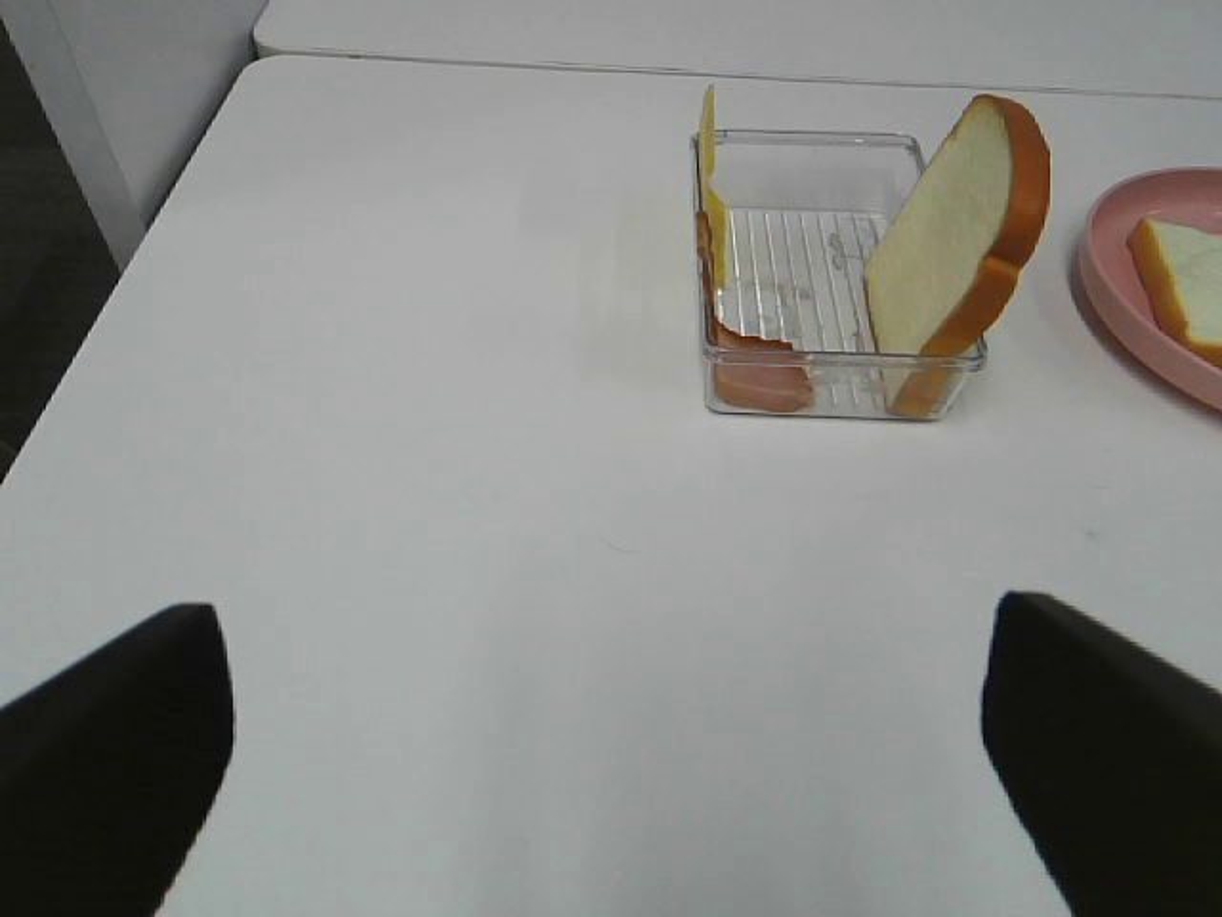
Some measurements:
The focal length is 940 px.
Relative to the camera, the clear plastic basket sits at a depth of 0.520 m.
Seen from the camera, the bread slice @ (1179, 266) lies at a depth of 0.527 m.
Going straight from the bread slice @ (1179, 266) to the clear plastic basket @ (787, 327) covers 0.220 m.
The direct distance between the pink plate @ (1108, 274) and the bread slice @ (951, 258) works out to 0.167 m.
